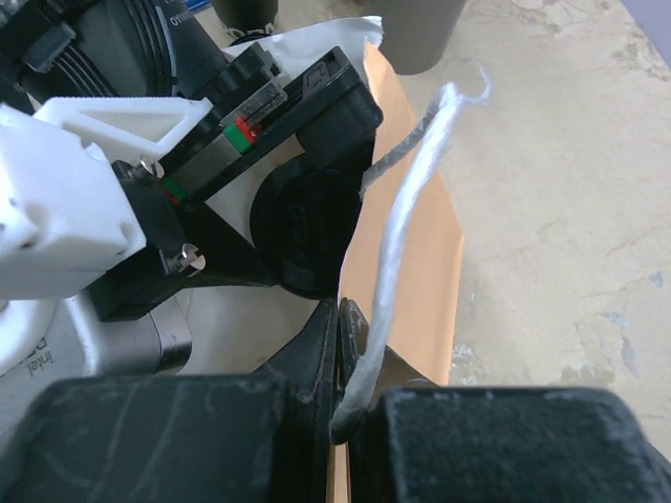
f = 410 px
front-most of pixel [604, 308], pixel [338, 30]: pixel [338, 30]
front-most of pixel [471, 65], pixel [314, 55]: pixel [314, 55]
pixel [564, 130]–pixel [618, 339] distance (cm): 25
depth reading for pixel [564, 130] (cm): 48
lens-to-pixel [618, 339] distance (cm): 44
